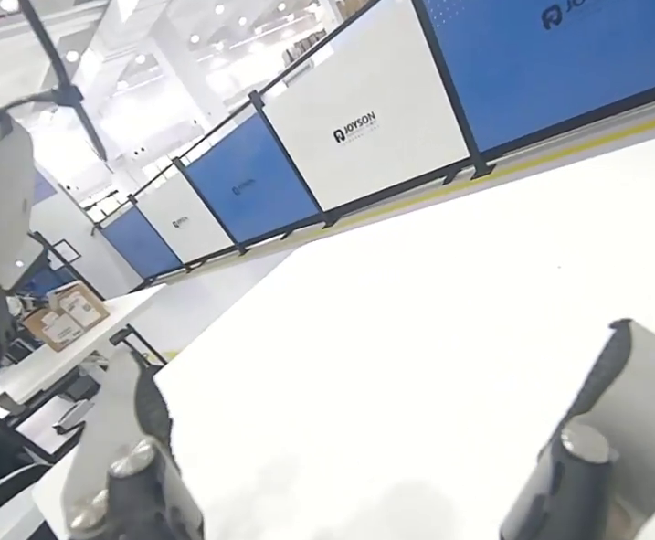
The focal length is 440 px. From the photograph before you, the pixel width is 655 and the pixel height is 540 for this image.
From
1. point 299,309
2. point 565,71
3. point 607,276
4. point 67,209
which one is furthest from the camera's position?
point 67,209

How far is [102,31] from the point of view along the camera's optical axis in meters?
8.032

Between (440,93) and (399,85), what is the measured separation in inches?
10.27

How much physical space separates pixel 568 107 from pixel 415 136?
0.900m

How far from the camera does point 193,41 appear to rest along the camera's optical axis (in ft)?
27.176

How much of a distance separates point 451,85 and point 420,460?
259.2 centimetres

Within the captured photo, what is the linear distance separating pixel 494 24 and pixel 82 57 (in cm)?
793.0

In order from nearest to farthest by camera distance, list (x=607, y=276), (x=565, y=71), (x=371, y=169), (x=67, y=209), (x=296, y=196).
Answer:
(x=607, y=276)
(x=565, y=71)
(x=371, y=169)
(x=296, y=196)
(x=67, y=209)

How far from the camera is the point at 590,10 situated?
1.937 m

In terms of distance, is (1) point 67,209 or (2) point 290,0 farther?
(2) point 290,0

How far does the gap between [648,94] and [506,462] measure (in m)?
2.487

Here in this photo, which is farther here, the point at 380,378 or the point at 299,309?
the point at 299,309

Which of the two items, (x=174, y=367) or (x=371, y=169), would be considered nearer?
(x=174, y=367)

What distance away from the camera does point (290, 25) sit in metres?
8.948

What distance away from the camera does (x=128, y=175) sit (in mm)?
7486

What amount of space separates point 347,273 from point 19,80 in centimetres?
894.7

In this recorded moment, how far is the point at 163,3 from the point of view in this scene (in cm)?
795.9

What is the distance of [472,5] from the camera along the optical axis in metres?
2.190

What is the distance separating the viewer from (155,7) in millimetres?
7992

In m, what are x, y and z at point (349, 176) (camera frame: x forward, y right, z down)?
(3.270, 0.217, -0.674)

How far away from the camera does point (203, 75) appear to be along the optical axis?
8.383 meters

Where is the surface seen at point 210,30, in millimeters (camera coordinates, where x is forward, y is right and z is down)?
(8432, -2002, -4233)

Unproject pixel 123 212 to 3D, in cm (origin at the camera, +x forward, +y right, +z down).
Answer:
(504.2, -224.5, -59.6)
